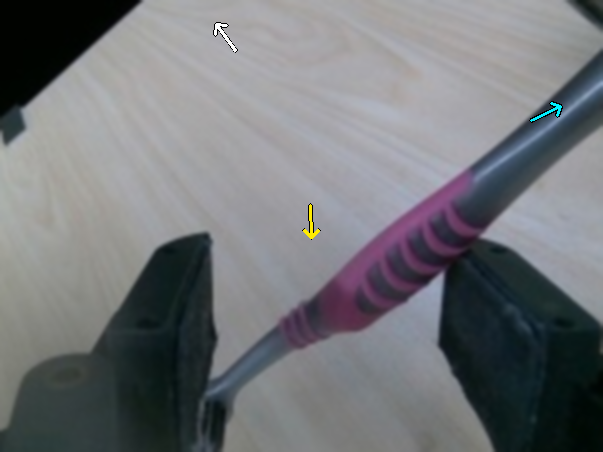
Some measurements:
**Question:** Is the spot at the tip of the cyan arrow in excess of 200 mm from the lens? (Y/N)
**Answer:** N

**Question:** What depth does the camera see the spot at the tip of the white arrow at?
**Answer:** In camera coordinates, the spot at the tip of the white arrow has a depth of 369 mm.

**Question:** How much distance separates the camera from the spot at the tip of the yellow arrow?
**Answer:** From the viewpoint of this photo, the spot at the tip of the yellow arrow is 224 mm away.

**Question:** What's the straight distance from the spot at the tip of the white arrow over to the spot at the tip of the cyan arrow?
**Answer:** A string stretched from the spot at the tip of the white arrow to the spot at the tip of the cyan arrow would measure 323 mm.

